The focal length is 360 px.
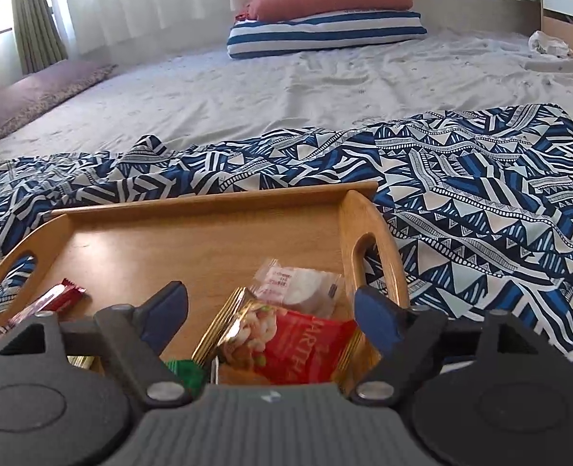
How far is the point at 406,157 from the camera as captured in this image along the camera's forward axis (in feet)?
1.337

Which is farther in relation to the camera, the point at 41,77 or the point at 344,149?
the point at 41,77

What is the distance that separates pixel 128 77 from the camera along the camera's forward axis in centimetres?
119.7

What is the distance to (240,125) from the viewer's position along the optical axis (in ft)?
1.787

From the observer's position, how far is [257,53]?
3.343 feet

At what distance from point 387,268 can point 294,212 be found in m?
0.133

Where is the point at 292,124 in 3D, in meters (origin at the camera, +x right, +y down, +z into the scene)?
(0.009, -0.164, 0.528)

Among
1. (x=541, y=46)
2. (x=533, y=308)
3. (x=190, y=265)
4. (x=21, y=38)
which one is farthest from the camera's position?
(x=21, y=38)

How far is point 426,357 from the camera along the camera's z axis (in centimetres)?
7.1

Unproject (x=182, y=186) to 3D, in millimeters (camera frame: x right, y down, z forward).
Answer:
(-115, -51, 385)

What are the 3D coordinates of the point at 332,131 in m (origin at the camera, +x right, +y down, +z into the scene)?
(0.063, -0.136, 0.471)

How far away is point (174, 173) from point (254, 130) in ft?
0.590

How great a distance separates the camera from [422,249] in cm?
28.4

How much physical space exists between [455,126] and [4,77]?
174.0 centimetres

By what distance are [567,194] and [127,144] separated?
0.671m

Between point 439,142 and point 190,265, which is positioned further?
point 439,142

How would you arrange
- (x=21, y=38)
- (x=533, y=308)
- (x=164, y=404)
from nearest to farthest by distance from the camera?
(x=164, y=404) < (x=533, y=308) < (x=21, y=38)

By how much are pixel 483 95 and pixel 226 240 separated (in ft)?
1.747

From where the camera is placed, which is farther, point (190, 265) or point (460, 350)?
point (190, 265)

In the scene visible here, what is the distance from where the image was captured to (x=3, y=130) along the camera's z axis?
91.6 centimetres

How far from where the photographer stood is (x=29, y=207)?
390 millimetres

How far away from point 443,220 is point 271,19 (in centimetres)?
98.9

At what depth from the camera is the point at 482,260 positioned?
262mm
